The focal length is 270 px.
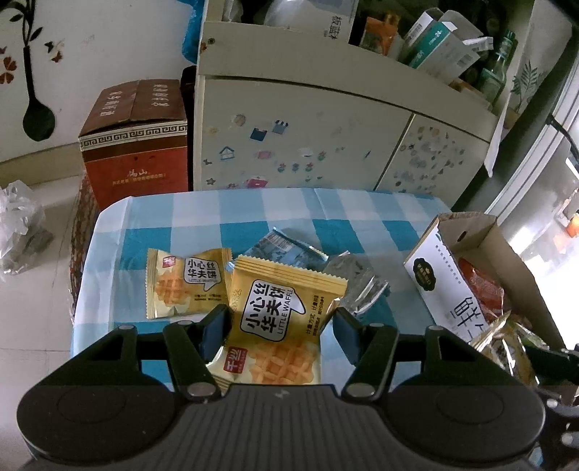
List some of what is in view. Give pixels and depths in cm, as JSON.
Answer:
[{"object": "yellow waffle packet", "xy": [280, 322], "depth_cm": 13.7}, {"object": "silver wrapper", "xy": [356, 281], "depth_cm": 24.5}, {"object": "cream cabinet", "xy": [308, 145], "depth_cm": 31.0}, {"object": "blue-and-white checked tablecloth", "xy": [203, 217], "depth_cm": 29.5}, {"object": "blue packet", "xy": [286, 250], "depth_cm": 26.6}, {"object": "red-brown carton", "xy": [136, 145], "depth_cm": 40.4}]

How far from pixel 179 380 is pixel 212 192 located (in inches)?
11.18

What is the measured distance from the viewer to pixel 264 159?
312 mm

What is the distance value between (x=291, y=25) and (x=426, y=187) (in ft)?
1.188

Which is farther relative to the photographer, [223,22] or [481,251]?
[481,251]

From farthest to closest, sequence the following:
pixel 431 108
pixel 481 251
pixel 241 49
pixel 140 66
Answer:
pixel 140 66
pixel 481 251
pixel 431 108
pixel 241 49

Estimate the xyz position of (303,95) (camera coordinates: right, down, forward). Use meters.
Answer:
(0.023, -0.165, 0.255)

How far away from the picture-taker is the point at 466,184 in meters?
0.462

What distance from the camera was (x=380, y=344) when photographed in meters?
0.084

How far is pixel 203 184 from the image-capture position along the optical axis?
1.040ft

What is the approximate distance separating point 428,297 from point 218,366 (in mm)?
248

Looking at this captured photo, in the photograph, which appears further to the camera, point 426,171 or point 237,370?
point 426,171

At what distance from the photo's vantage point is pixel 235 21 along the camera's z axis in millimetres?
187

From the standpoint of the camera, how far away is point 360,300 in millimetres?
233

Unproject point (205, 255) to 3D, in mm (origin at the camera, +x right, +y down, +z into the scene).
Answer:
(-73, 5, 248)

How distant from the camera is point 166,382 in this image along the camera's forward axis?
18.2 centimetres

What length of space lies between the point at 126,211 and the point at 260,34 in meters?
0.241

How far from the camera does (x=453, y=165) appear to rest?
0.400 metres
